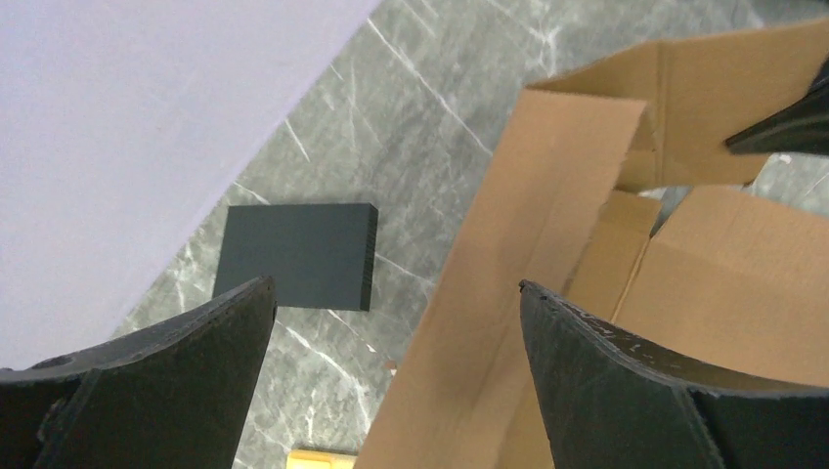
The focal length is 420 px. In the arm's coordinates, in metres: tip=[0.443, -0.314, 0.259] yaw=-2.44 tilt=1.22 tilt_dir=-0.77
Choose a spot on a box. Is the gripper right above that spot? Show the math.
Box: pixel (712, 287)
Spot straight below the gripper: (430, 309)
Error right in the image ≈ 0.185 m
Error up in the image ≈ 0.036 m
Image right, in the arm's axes = (cos(yaw), sin(yaw)) = (cos(-2.44), sin(-2.44)) = (-0.764, -0.645)
Image up, in the arm's axes = (-sin(yaw), cos(yaw)) = (0.645, -0.764)
Move = error right × image right + error up × image up = 0.185 × (-0.764, -0.645) + 0.036 × (0.645, -0.764) = (-0.118, -0.147) m
Target = tip + move = (0.443, -0.314) + (-0.118, -0.147) = (0.325, -0.461) m
Length of the move = √((-0.118)² + (-0.147)²) = 0.189 m
Lined up (within 0.02 m)? 0.189 ≥ 0.02, so no
